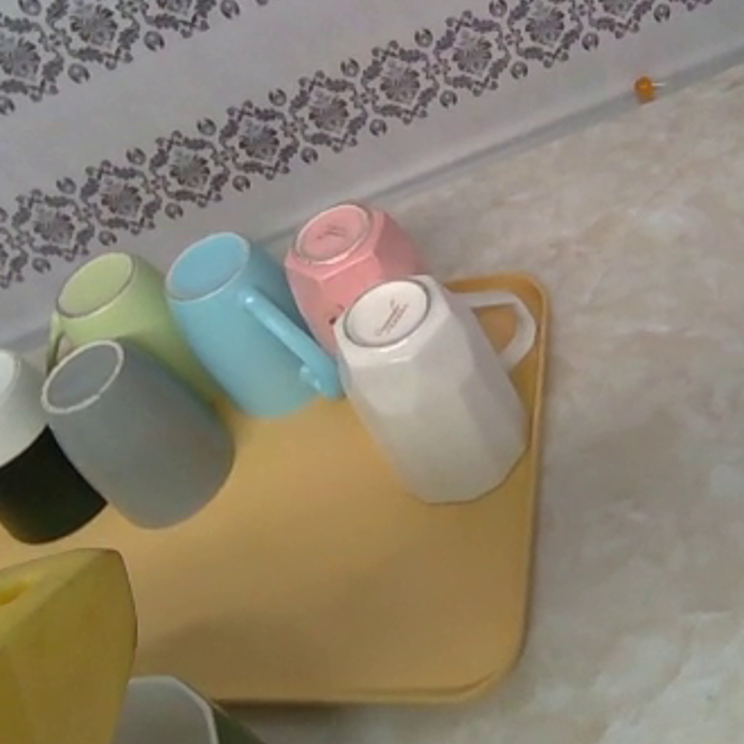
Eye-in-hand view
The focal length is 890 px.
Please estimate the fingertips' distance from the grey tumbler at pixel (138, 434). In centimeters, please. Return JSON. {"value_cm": 44.4}
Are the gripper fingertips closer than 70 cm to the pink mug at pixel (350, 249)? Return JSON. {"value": true}
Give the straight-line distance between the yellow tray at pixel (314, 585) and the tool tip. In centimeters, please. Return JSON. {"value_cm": 41.1}
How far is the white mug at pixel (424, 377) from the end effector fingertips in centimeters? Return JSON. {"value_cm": 33.1}
